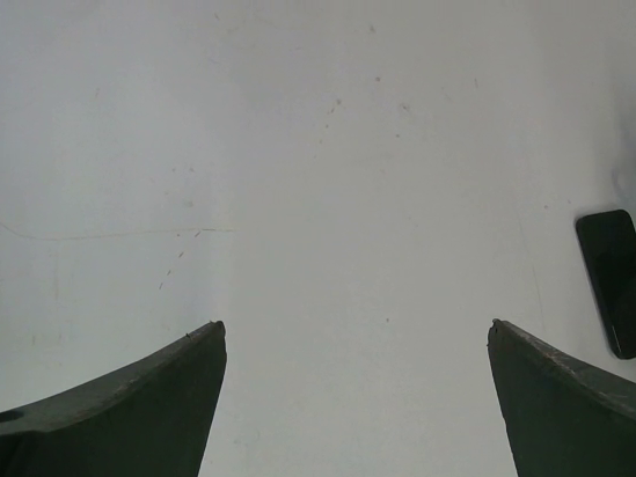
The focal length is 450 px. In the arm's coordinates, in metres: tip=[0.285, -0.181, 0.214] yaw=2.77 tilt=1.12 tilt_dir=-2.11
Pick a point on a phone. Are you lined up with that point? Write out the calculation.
Phone: pixel (624, 292)
Spot straight below the gripper: (274, 352)
Error right in the picture: about 0.345 m
Error up in the picture: about 0.060 m
Picture right, in the arm's axes = (cos(yaw), sin(yaw)) = (cos(2.77), sin(2.77)) = (-0.932, 0.363)
Picture up, in the arm's axes = (-sin(yaw), cos(yaw)) = (-0.363, -0.932)
Move = error right * picture right + error up * picture up = 0.345 * (-0.932, 0.363) + 0.060 * (-0.363, -0.932) = (-0.343, 0.069) m
Target = tip + move = (0.285, -0.181) + (-0.343, 0.069) = (-0.058, -0.112) m
Length of the move = sqrt((-0.343)^2 + 0.069^2) = 0.350 m
Lined up (within 0.02 m)? 0.350 >= 0.02, so no
